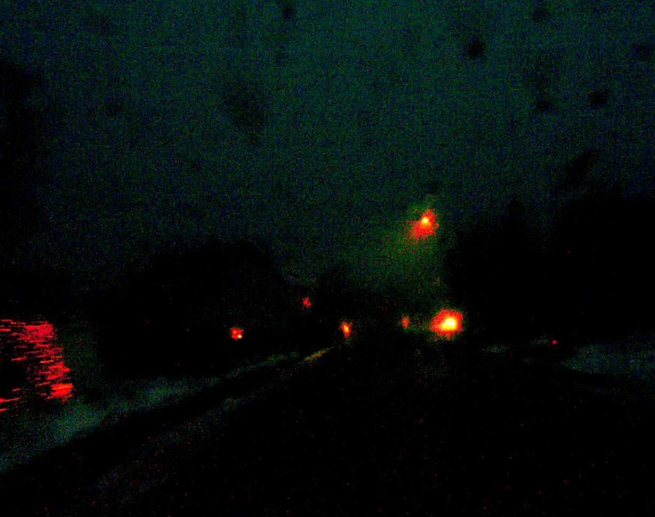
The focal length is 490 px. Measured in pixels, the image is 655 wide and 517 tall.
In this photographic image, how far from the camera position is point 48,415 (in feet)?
25.7

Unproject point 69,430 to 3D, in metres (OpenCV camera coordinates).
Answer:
(-4.37, 2.86, 7.77)

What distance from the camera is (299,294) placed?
206ft

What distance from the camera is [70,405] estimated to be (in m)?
9.82

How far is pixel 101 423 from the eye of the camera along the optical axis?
27.4 ft

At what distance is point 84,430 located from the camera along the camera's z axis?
7.85 meters

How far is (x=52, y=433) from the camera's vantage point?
7.49 meters

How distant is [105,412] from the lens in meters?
9.13

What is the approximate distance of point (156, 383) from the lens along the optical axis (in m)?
17.0

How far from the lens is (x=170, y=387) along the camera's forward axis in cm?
1589

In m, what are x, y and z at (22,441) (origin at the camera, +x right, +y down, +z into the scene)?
(-4.62, 2.73, 6.96)
